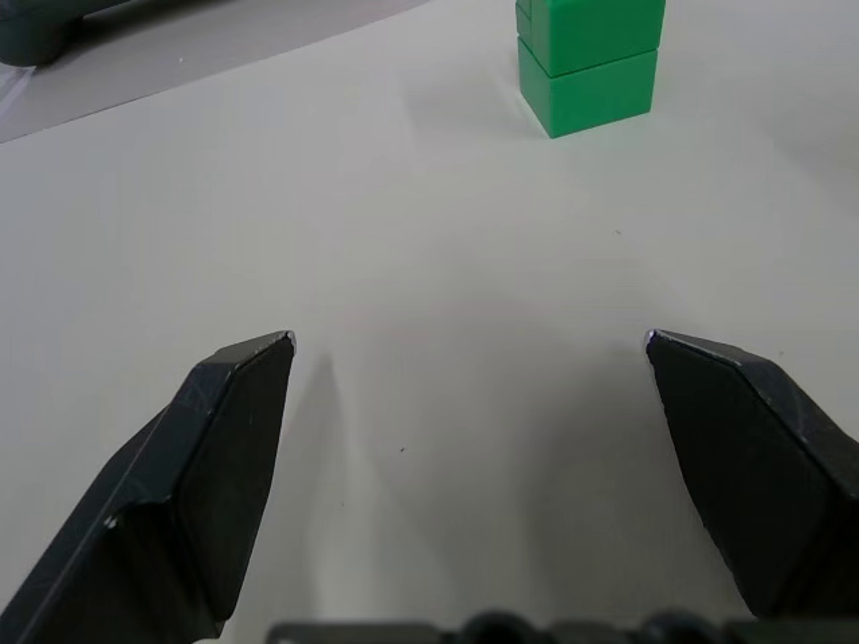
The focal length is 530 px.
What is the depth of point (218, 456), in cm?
6.7
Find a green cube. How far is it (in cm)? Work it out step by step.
Position in the image: (610, 93)
Endpoints: (521, 87), (650, 98)
Span in pixels = sqrt((650 - 521)^2 + (98 - 87)^2) = 129 px
True span: about 4.1 cm
Distance = focal length * true span / span in pixels = 530 * 4.1 / 129 = 16.8 cm
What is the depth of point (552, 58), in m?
0.146
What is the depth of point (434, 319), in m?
0.124
